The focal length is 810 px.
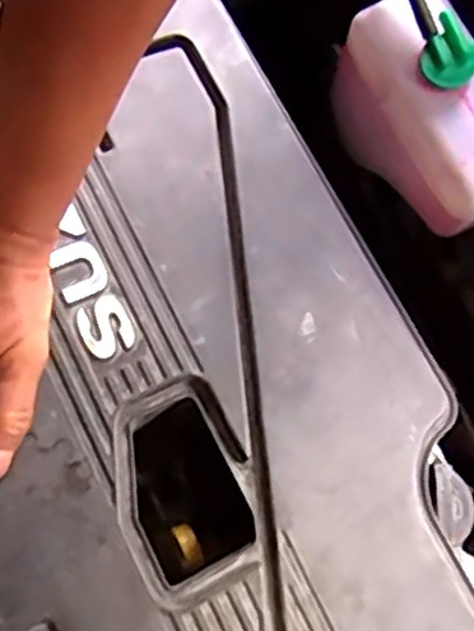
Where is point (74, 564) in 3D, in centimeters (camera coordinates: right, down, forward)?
(-7.9, 12.1, 40.4)

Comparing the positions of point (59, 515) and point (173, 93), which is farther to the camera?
point (173, 93)

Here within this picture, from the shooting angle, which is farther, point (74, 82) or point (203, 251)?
point (203, 251)

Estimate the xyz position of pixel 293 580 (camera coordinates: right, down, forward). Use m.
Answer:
(0.029, 0.135, 0.431)

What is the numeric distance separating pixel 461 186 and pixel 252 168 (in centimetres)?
18.4

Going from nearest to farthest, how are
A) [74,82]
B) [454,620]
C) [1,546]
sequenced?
[74,82], [1,546], [454,620]

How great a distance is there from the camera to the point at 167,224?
46.5cm

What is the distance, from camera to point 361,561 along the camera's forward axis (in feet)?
1.447

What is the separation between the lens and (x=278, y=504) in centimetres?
43.8

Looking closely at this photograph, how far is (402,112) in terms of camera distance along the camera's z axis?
608 millimetres

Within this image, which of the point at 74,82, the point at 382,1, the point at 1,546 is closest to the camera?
the point at 74,82

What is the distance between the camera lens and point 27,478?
1.333 feet

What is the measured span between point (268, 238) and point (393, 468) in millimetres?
147

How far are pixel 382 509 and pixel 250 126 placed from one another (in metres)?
0.236

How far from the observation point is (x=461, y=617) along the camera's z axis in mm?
448

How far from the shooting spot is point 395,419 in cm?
47.3

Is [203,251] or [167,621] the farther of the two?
[203,251]

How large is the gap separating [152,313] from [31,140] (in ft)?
0.424

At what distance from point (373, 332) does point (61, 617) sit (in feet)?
0.751

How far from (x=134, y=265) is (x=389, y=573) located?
8.36 inches

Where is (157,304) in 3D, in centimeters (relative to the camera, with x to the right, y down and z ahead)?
(-4.4, -0.6, 44.9)

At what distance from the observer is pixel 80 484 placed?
41.4 cm

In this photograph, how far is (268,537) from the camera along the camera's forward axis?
43.4 centimetres
